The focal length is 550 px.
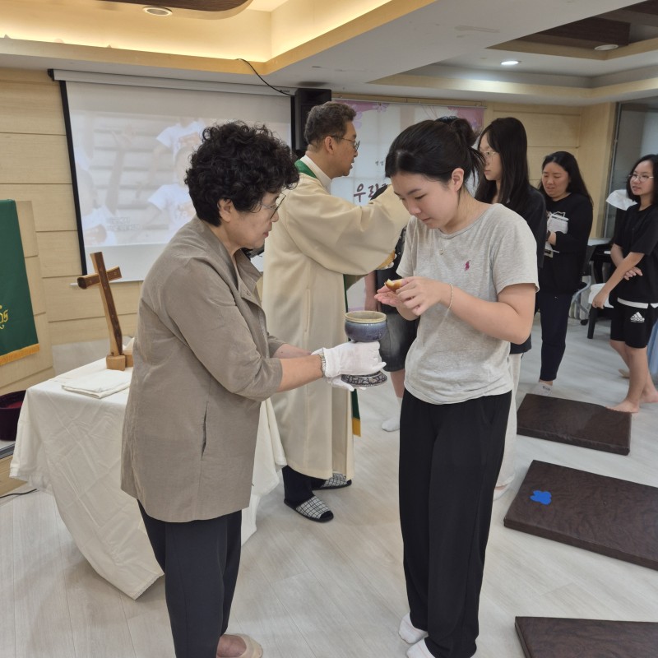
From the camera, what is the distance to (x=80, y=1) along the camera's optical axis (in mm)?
3271

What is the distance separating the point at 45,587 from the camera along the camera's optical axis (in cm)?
192

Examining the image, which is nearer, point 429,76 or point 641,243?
point 641,243

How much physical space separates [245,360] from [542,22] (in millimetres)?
2661

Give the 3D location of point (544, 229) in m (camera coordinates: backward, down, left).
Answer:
(-2.33, -0.42, -0.90)

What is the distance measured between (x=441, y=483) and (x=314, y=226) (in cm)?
102

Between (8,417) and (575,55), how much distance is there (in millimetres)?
4711

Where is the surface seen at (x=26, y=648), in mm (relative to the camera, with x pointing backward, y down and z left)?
(-1671, 965, 913)

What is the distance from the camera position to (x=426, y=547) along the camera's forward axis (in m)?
1.54

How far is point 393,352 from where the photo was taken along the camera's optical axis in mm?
2895

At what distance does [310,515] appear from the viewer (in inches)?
91.0

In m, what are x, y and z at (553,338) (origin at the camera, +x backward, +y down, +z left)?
(-3.46, 0.06, -1.41)

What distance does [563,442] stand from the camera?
9.77 ft

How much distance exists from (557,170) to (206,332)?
2.75 meters

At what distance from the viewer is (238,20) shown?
4121mm

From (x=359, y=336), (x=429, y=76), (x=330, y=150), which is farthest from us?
(x=429, y=76)

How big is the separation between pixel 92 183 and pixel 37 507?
2.65m

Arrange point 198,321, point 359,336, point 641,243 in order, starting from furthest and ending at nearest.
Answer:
point 641,243
point 359,336
point 198,321

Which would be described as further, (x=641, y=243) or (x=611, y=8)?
(x=641, y=243)

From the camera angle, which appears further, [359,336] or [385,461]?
[385,461]

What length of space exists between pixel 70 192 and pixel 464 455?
12.6 feet

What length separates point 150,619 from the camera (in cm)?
178

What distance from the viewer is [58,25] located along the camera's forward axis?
11.8ft
